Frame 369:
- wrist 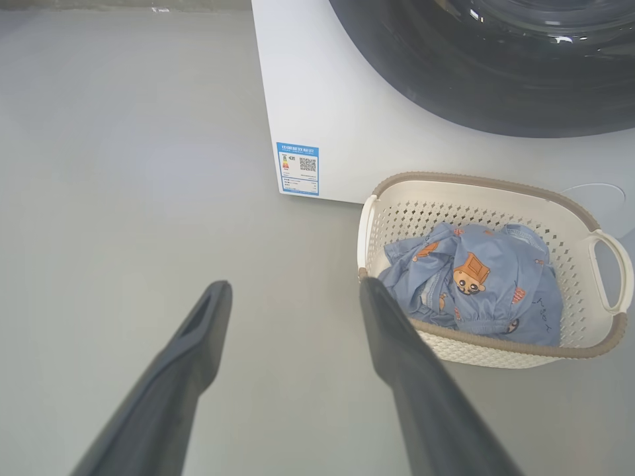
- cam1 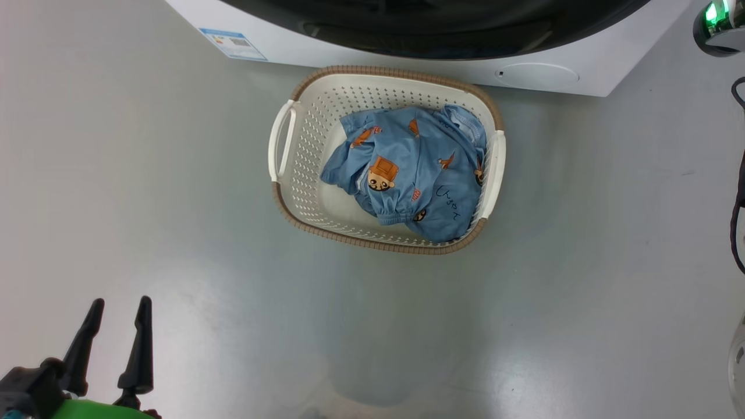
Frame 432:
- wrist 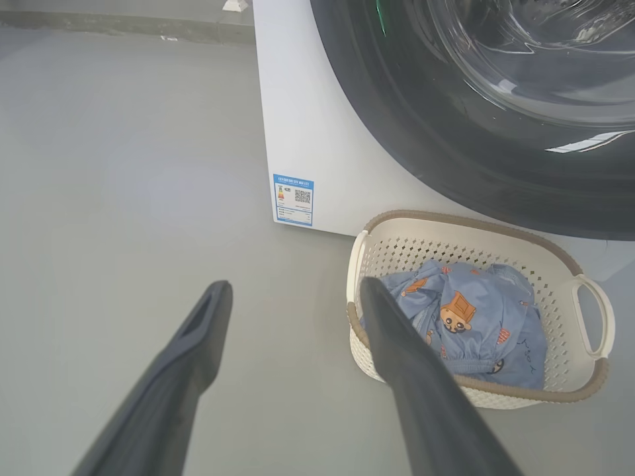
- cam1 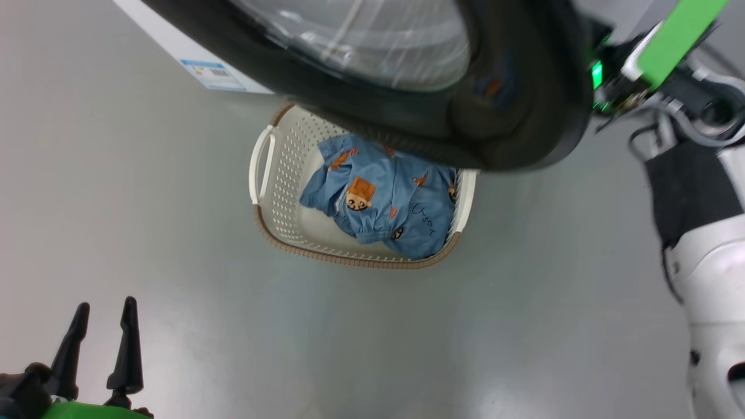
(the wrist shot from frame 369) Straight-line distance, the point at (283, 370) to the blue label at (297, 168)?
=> approx. 297 mm
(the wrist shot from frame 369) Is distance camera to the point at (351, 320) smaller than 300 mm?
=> no
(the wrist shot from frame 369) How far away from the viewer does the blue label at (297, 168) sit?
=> approx. 518 mm
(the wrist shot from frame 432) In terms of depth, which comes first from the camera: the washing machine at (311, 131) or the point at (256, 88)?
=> the washing machine at (311, 131)
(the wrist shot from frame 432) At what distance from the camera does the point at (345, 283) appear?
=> approx. 544 mm
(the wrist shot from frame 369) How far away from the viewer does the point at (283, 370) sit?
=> approx. 438 mm
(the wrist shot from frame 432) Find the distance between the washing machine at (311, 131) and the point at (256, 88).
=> approx. 552 mm
